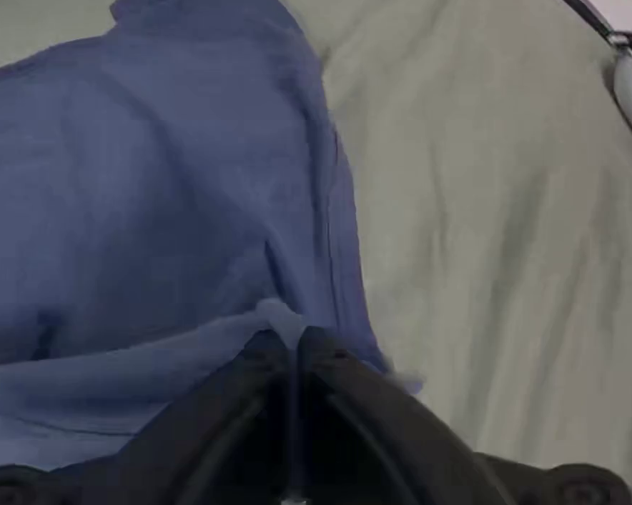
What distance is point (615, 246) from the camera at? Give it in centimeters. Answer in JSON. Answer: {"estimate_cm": 23.9}
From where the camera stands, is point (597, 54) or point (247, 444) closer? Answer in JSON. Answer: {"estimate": "point (247, 444)"}
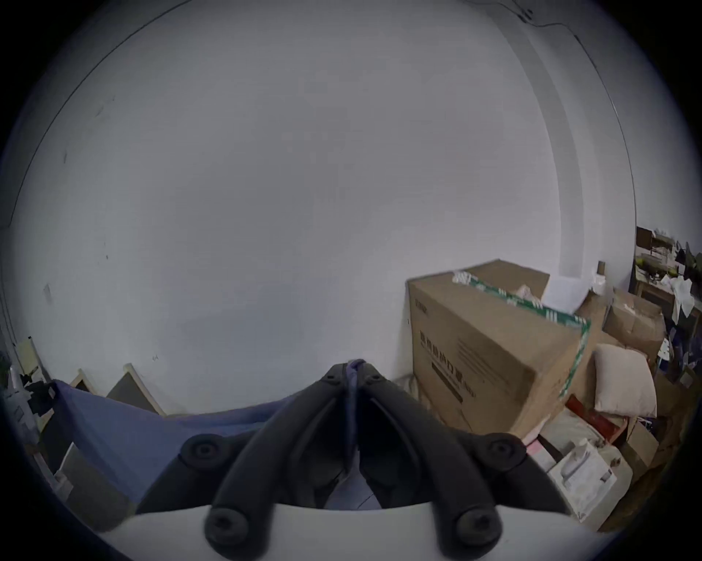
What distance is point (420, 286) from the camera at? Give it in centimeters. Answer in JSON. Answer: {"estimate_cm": 75.9}
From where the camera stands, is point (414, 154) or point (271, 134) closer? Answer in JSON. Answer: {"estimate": "point (271, 134)"}
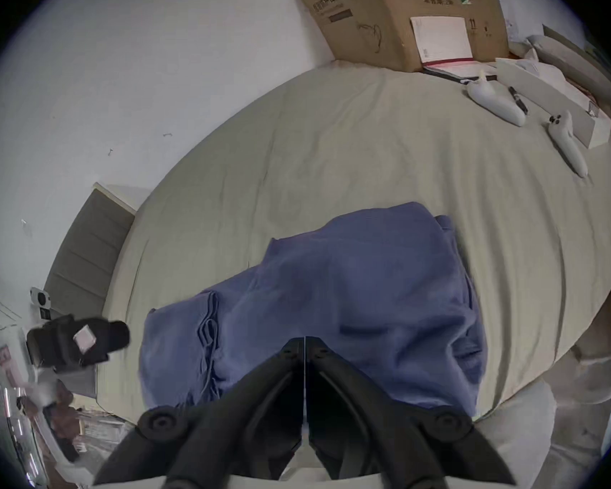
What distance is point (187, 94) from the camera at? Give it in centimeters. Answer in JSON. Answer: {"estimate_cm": 70.5}
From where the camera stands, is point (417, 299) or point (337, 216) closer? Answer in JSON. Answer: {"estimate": "point (417, 299)"}
